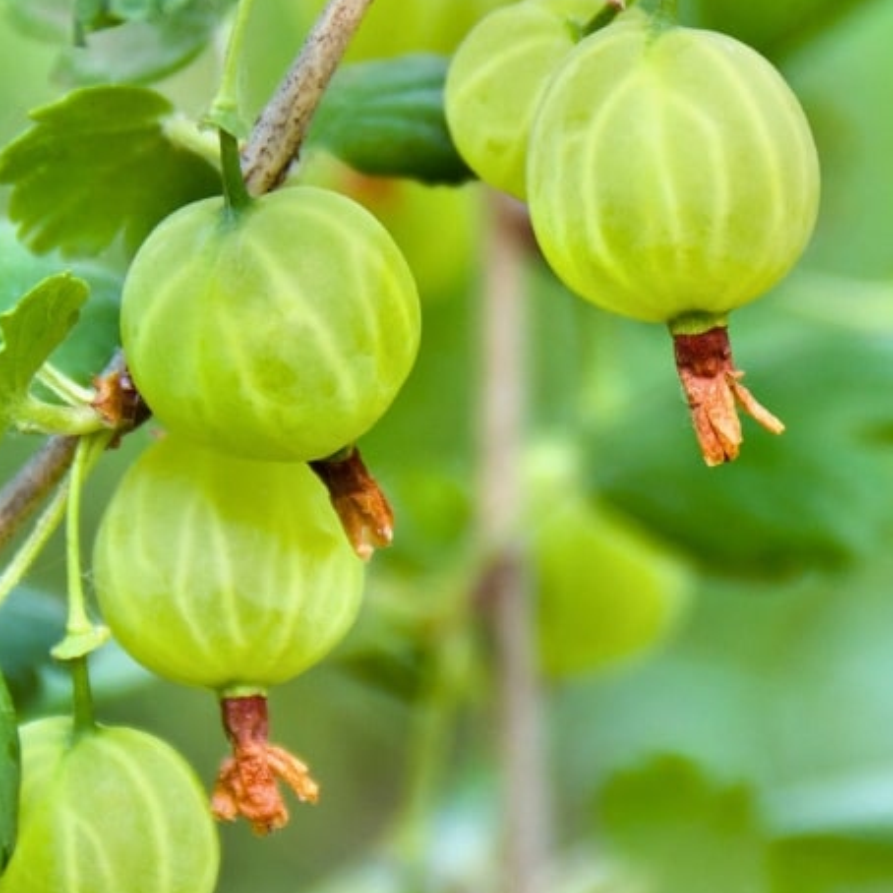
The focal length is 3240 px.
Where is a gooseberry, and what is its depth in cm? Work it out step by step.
Position in the image: (270, 323)
Edge pixels: (120, 331), (419, 315)
Size in pixels = √((419 − 120)² + (331 − 315)²) = 299 px
Real size ≈ 1.6 cm
Distance = focal length × real size ÷ size in pixels = 3240 × 1.6 ÷ 299 = 17.3 cm
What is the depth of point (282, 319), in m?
0.172
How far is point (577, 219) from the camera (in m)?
0.174
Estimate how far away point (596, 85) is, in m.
0.174
